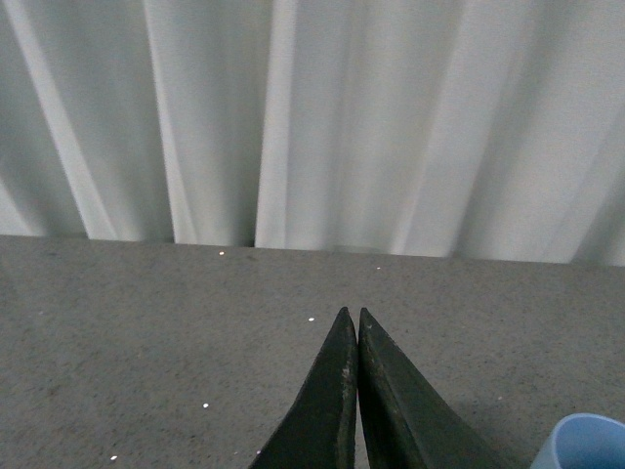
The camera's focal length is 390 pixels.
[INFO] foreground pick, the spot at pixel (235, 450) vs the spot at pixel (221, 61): The spot at pixel (235, 450).
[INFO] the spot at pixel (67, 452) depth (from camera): 33 centimeters.
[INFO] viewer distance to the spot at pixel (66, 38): 42 centimeters.
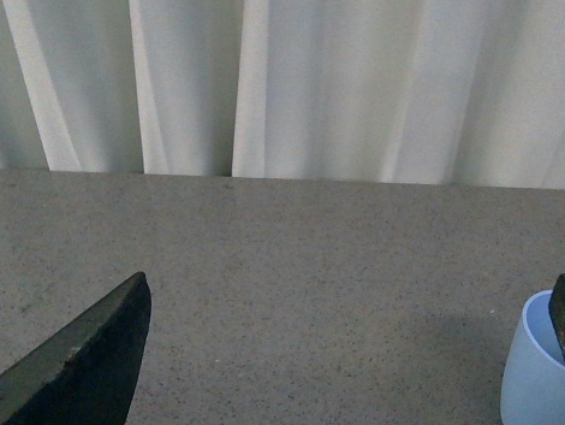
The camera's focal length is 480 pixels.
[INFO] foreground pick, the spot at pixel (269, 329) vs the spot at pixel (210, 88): The spot at pixel (269, 329).
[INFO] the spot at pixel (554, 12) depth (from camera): 51 centimeters.
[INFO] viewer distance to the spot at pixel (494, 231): 56 centimeters.
